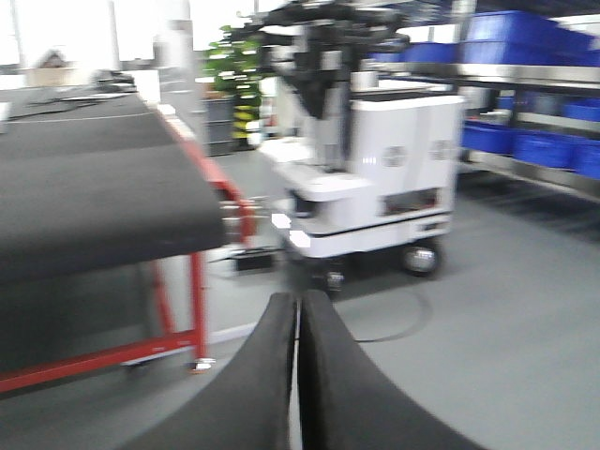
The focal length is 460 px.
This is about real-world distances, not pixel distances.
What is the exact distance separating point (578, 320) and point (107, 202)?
5.798ft

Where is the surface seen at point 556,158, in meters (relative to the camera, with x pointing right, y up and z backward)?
(1.374, 0.277, -2.511)

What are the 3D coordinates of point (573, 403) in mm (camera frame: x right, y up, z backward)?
(815, -578, -1395)

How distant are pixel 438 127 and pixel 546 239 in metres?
1.17

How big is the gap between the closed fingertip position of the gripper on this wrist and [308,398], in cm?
2.7

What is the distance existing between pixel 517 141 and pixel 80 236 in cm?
255.2

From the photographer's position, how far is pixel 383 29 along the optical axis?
4.933ft

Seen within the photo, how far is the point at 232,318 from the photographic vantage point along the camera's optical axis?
75.19 inches

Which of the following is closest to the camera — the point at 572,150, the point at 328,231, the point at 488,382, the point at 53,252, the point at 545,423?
the point at 53,252

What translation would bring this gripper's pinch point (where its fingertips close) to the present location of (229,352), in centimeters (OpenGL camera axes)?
(-25.3, -48.1, -154.2)

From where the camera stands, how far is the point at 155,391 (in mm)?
1468

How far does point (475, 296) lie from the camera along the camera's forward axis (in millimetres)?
2022

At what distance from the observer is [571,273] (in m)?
2.19

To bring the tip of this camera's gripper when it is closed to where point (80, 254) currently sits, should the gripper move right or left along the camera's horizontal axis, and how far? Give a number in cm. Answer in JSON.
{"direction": "left", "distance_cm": 35.4}

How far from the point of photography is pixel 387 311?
6.318 feet

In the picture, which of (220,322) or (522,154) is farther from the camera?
(522,154)

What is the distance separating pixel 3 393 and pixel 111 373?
0.32m

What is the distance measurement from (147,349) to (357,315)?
0.83m

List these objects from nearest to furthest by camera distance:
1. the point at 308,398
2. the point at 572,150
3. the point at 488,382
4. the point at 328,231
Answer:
the point at 308,398 < the point at 488,382 < the point at 328,231 < the point at 572,150

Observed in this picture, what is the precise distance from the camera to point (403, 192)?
76.57 inches

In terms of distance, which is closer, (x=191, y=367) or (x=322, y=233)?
(x=191, y=367)

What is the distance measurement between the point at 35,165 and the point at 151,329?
84.4 centimetres

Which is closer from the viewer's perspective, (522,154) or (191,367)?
(191,367)

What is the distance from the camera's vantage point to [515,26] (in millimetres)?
2655

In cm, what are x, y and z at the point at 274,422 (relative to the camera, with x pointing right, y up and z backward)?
(-0.4, -2.9, -6.3)

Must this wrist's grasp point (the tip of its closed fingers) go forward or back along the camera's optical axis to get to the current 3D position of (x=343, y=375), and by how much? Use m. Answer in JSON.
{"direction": "back", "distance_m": 0.043}

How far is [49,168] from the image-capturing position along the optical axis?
117.8cm
